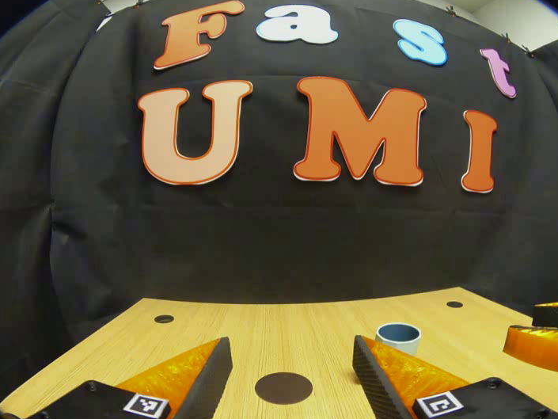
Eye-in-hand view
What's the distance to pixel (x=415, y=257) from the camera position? About 58.3 centimetres.
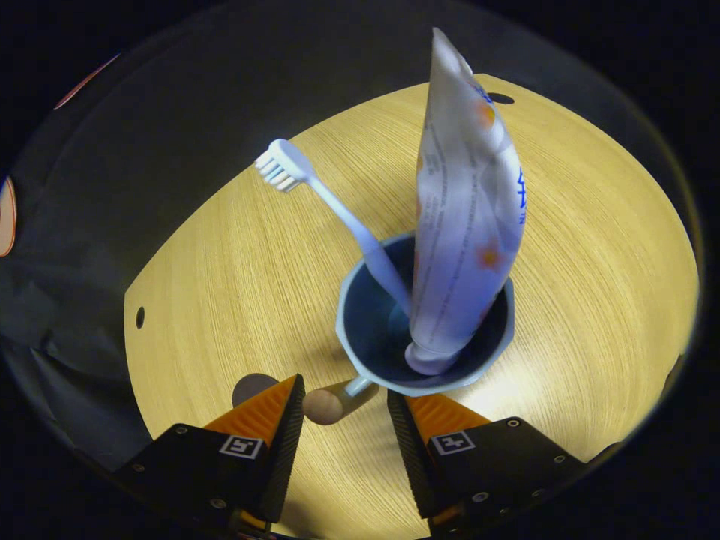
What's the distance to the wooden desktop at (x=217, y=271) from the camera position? About 27.9 centimetres.
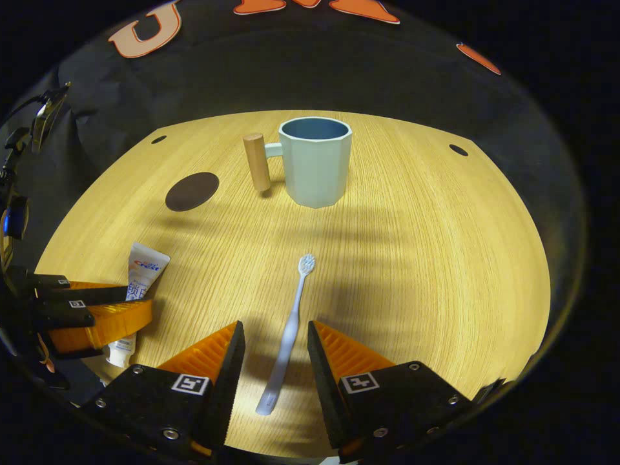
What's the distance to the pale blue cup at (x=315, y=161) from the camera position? About 19.7 centimetres.
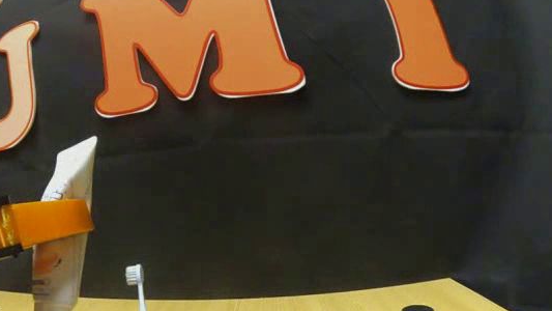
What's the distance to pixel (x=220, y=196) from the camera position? About 53.4 centimetres.
